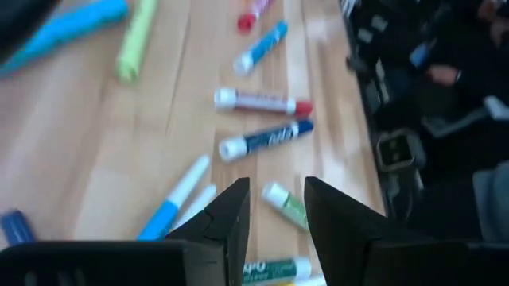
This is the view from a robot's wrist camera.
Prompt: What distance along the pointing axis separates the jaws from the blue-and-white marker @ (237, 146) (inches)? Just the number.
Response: 4.6

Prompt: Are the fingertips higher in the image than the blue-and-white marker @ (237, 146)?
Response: no

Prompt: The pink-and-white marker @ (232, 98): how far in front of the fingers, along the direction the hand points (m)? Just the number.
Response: 0.150

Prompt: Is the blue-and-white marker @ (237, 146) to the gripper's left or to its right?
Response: left

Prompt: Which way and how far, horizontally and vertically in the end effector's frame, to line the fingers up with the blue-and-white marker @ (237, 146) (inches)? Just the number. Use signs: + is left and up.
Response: (1.1, -0.9)

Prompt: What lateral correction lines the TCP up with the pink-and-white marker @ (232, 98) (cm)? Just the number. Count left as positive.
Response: 3.3

